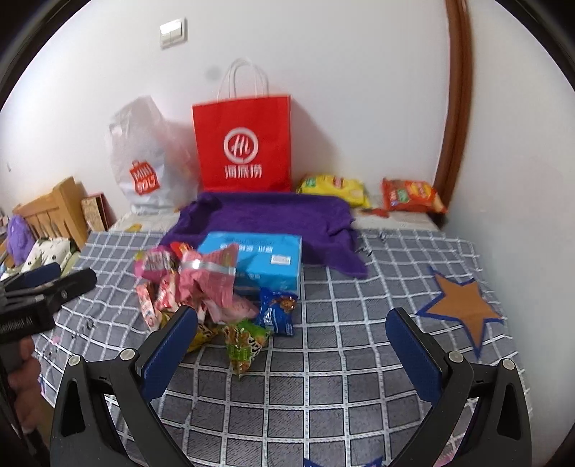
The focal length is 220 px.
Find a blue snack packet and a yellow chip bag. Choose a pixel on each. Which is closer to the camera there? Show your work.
Blue snack packet: pixel (276, 305), depth ≈ 27.8 cm
Yellow chip bag: pixel (328, 185), depth ≈ 55.1 cm
Compare the depths: 27.8 < 55.1
Closer: blue snack packet
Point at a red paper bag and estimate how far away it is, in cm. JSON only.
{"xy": [242, 137], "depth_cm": 46.0}
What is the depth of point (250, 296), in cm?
31.5
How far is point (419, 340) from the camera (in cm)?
7.2
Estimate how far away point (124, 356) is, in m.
0.06
